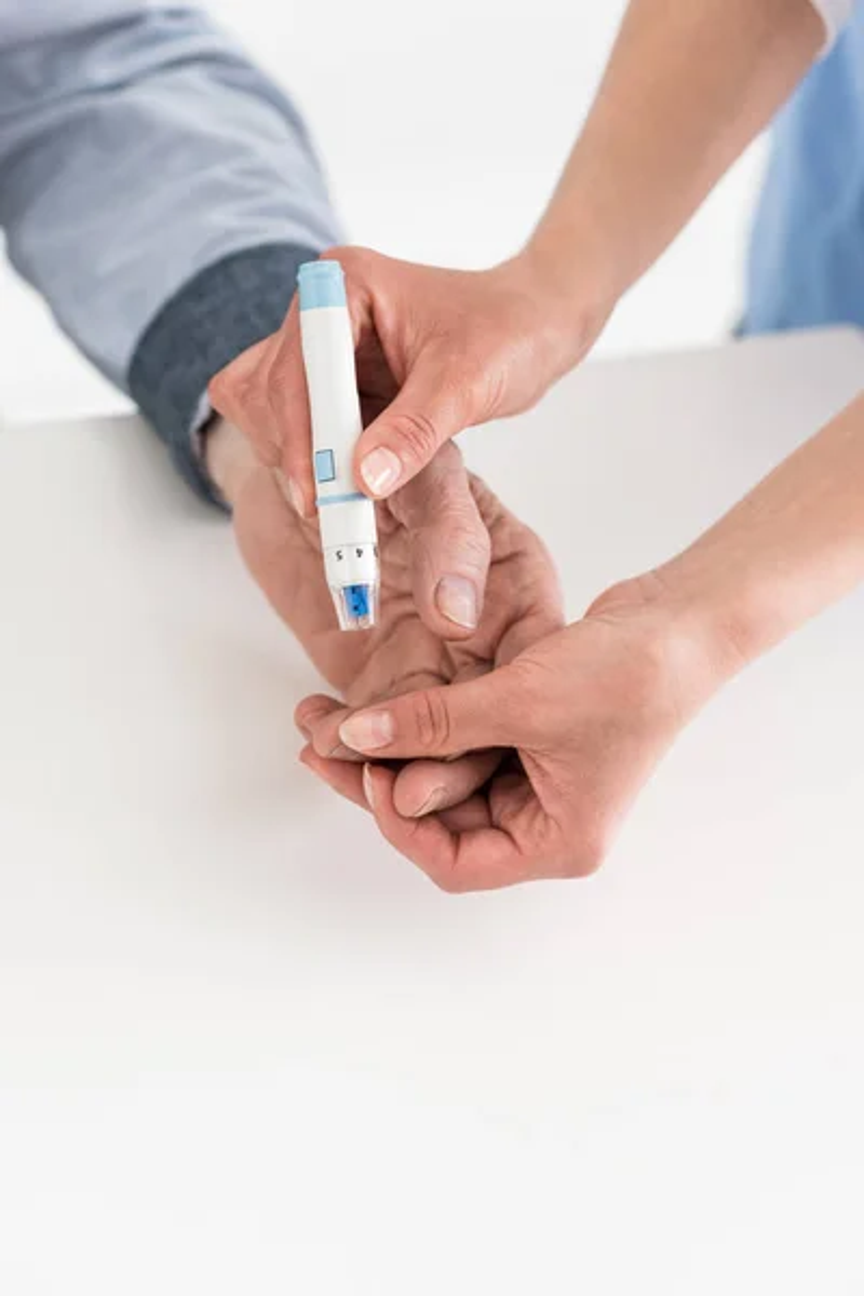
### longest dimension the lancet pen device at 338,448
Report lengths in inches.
4.3

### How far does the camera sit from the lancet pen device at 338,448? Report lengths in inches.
26.4

